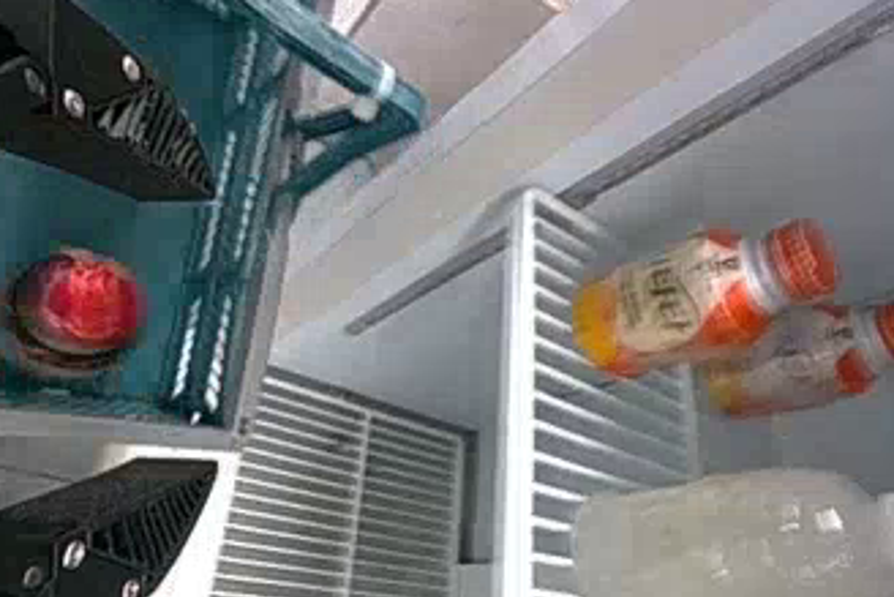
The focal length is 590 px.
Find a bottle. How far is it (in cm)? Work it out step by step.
Location: (682, 306)
Opposite edges: (682, 243), (727, 352)
Apparent size = √((727 - 682)² + (352 - 243)²) = 118 px
True size ≈ 6.2 cm
Depth = focal length × true size / apparent size = 590 × 6.2 / 118 = 31.0 cm
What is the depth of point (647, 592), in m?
0.27
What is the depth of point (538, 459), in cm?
31.2
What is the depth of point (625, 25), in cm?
28.9
